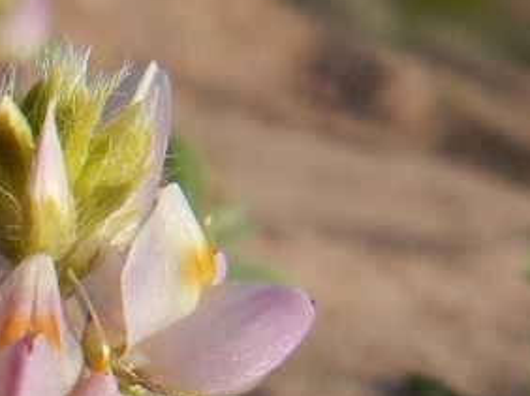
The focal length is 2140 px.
What is the distance between the camera and the pink flower at (x=188, y=310)?
0.136 m
what depth is the surface at (x=6, y=327) at
0.129 m
Looking at this photo, what's the depth of the surface at (x=15, y=143)?
0.135 m
What's the range from the camera to the surface at (x=85, y=167)?
0.137 m
the camera and the surface at (x=102, y=306) less than 0.1 m apart? Yes or no?
no
Quick check: how far is the surface at (x=102, y=306) from the pink flower at (x=188, y=310)?
0.006 m
